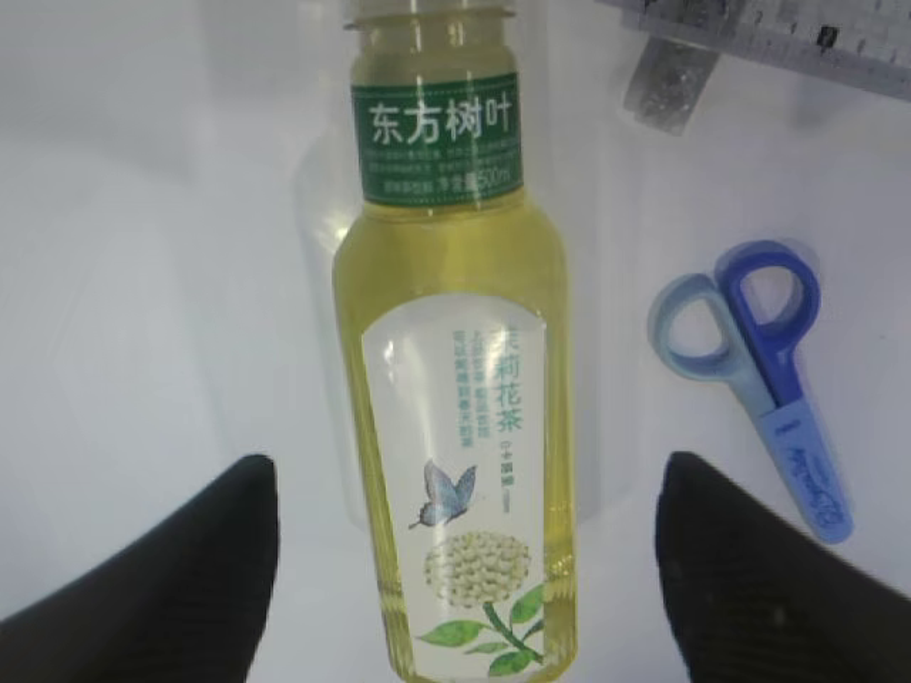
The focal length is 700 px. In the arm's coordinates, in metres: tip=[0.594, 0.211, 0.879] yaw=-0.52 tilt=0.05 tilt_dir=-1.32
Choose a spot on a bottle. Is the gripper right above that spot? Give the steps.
Bottle: pixel (450, 263)
Going straight down, the gripper lands at: (460, 374)
Error right in the image ≈ -0.002 m
Error up in the image ≈ 0.026 m
Image right, in the arm's axes = (cos(yaw), sin(yaw)) = (cos(-0.52), sin(-0.52)) = (0.868, -0.497)
Image up, in the arm's axes = (-sin(yaw), cos(yaw)) = (0.497, 0.868)
Move = error right · image right + error up · image up = -0.002 · (0.868, -0.497) + 0.026 · (0.497, 0.868) = (0.011, 0.024) m
New position = tip + move = (0.594, 0.211) + (0.011, 0.024) = (0.605, 0.235) m
Distance to move = √(0.011² + 0.024²) = 0.026 m
Lined up (within 0.02 m)? 0.026 ≥ 0.02, so no
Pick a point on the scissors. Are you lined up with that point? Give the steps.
Scissors: pixel (755, 359)
Going straight down, the gripper lands at: (460, 374)
Error right in the image ≈ 0.099 m
Error up in the image ≈ -0.025 m, ignoring height (the point only appears above the landing spot because of the viewpoint)
Image right, in the arm's axes = (cos(yaw), sin(yaw)) = (cos(-0.52), sin(-0.52)) = (0.868, -0.497)
Image up, in the arm's axes = (-sin(yaw), cos(yaw)) = (0.497, 0.868)
Move = error right · image right + error up · image up = 0.099 · (0.868, -0.497) + (-0.025) · (0.497, 0.868) = (0.074, -0.071) m
New position = tip + move = (0.594, 0.211) + (0.074, -0.071) = (0.668, 0.140) m
Distance to move = √(0.074² + (-0.071)²) = 0.103 m
Lined up (within 0.02 m)? 0.103 ≥ 0.02, so no
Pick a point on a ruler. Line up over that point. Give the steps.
Ruler: pixel (846, 41)
Going straight down, the gripper lands at: (460, 374)
Error right in the image ≈ 0.110 m
Error up in the image ≈ 0.071 m
Image right, in the arm's axes = (cos(yaw), sin(yaw)) = (cos(-0.52), sin(-0.52)) = (0.868, -0.497)
Image up, in the arm's axes = (-sin(yaw), cos(yaw)) = (0.497, 0.868)
Move = error right · image right + error up · image up = 0.110 · (0.868, -0.497) + 0.071 · (0.497, 0.868) = (0.131, 0.007) m
New position = tip + move = (0.594, 0.211) + (0.131, 0.007) = (0.725, 0.218) m
Distance to move = √(0.131² + 0.007²) = 0.131 m
Lined up before the move (within 0.02 m)? 0.131 ≥ 0.02, so no
